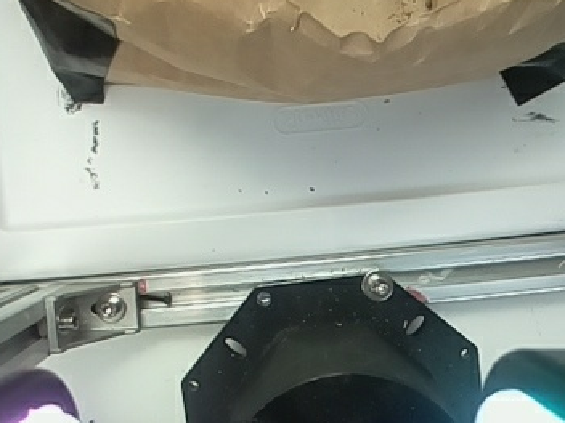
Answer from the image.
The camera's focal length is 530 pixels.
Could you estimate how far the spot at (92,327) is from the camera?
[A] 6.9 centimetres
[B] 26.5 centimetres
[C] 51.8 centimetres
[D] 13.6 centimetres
B

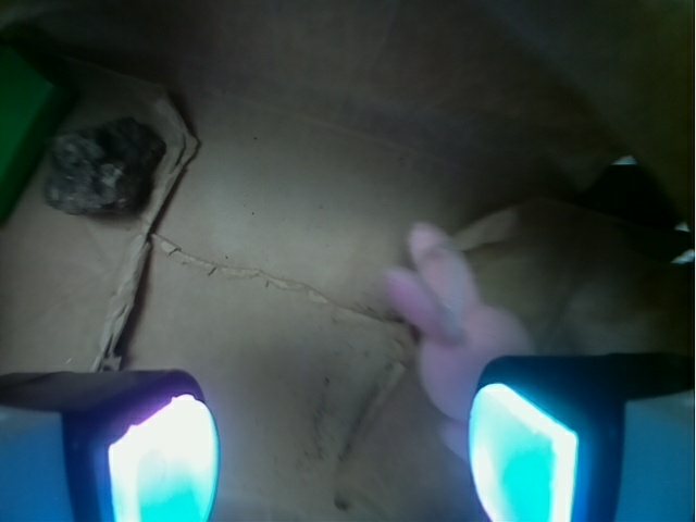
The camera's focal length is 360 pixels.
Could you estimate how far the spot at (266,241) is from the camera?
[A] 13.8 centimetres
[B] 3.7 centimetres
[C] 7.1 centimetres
A

